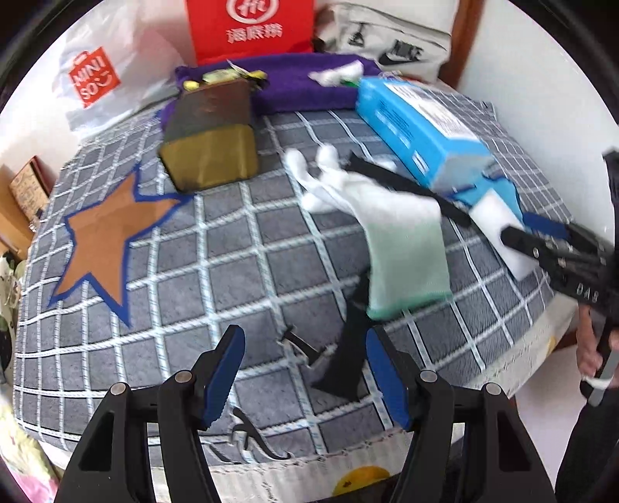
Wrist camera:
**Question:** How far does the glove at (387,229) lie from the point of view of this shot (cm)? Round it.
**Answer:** The depth is 14 centimetres.

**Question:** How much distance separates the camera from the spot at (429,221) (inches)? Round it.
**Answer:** Looks like 6 inches.

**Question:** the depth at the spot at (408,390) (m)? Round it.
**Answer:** The camera is 0.07 metres from the spot at (408,390).

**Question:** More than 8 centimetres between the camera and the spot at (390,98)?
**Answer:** Yep

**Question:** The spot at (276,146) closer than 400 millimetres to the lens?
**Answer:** Yep

